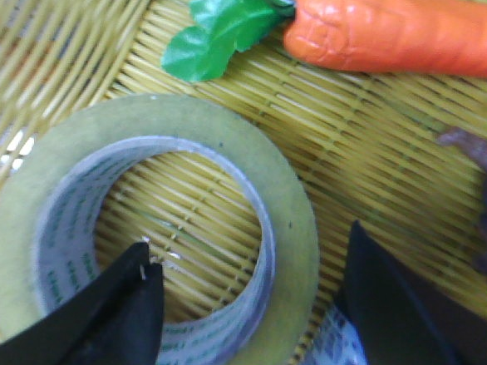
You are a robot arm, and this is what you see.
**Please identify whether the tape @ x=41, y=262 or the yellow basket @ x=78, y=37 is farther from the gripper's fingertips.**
yellow basket

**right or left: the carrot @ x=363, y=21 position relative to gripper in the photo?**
right

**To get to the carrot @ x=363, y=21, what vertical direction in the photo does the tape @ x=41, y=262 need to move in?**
up

